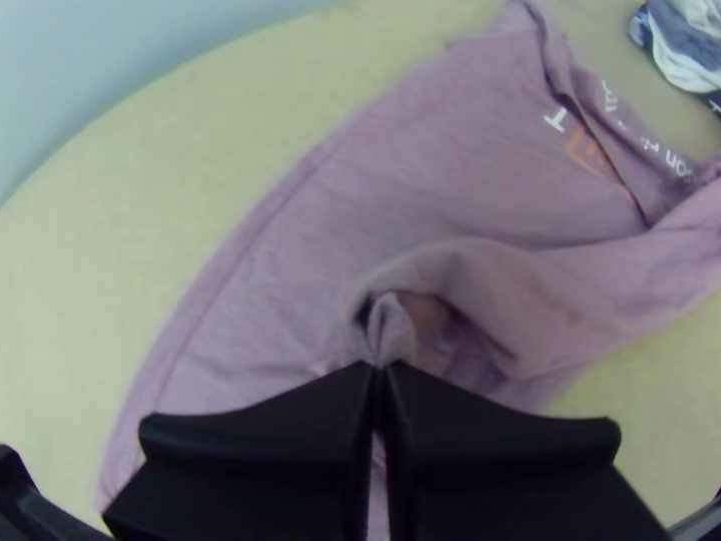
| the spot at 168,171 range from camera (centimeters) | 22.5 |
